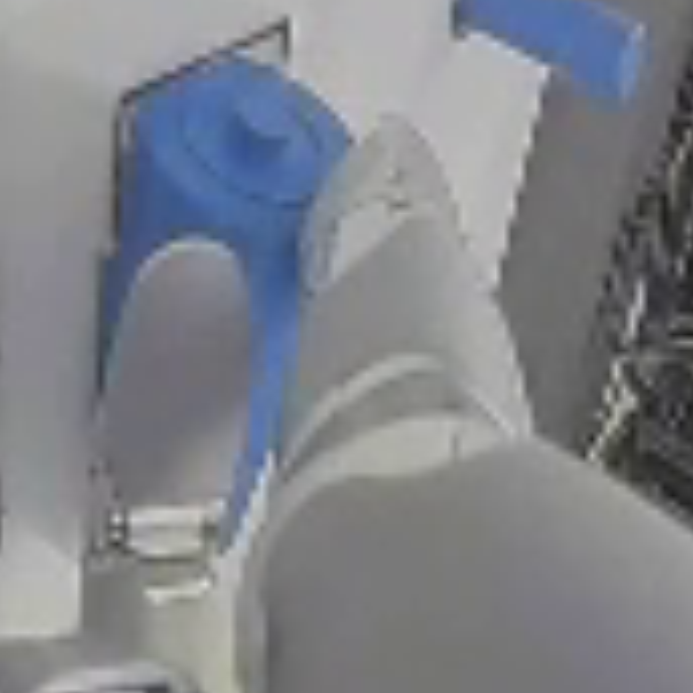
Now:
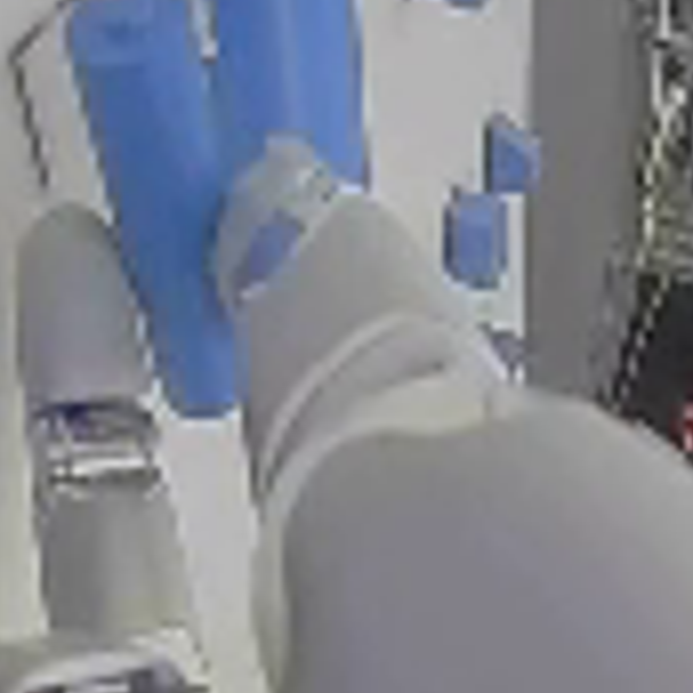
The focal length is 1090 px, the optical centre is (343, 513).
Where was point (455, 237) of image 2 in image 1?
hidden
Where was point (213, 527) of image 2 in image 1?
out of view
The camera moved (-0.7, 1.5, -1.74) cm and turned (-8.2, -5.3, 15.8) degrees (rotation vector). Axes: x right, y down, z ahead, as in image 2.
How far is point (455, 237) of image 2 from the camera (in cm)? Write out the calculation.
Match in image 1: hidden, so can't triangulate
Depth: about 30.5 cm
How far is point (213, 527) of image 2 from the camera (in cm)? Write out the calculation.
Match in image 1: out of view, so can't triangulate
Depth: about 22.3 cm
